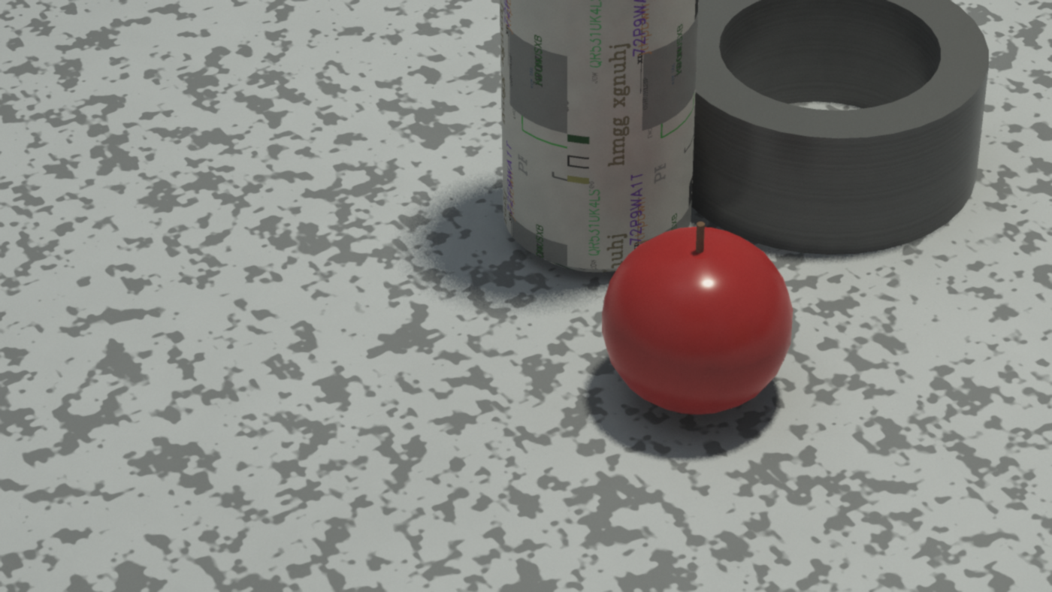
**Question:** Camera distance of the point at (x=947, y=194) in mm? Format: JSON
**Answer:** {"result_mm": 945}

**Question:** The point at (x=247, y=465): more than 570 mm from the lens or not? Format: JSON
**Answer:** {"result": true}

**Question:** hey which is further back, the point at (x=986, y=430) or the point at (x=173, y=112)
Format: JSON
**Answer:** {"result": "point at (x=173, y=112)"}

